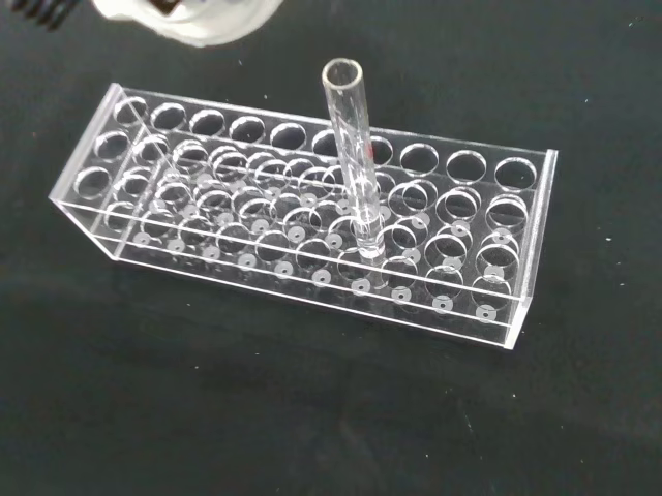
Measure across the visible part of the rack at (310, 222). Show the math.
Real span: about 24.8 cm
Edge pixels: (64, 167), (540, 251)
Span in the image = sqrt((540 - 64)^2 + (251 - 167)^2) = 483 px
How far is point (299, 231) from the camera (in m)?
0.383
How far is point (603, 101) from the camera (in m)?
0.404
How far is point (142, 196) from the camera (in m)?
0.405
